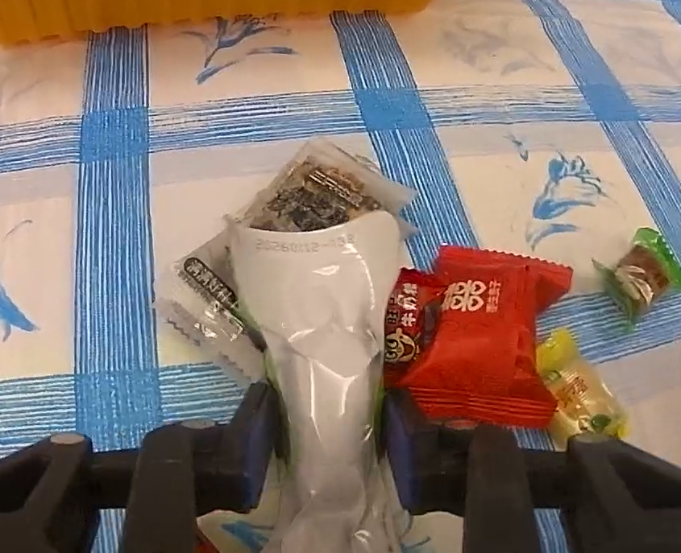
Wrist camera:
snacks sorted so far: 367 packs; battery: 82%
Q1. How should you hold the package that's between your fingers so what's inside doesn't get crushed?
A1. With a gentle, light grip

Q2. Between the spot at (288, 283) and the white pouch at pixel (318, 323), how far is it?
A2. 12 mm.

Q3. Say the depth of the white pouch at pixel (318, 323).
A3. 144 mm.

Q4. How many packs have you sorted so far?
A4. I have sorted 367 packs so far.

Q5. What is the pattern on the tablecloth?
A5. Blue striped checks with plant motifs

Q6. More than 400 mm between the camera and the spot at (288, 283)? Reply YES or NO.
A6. NO.

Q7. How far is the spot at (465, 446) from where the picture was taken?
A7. 107 mm.

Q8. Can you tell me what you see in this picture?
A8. A gripper holds a white plastic package above a patterned cloth, with several small wrapped snacks in different colours lying around it.

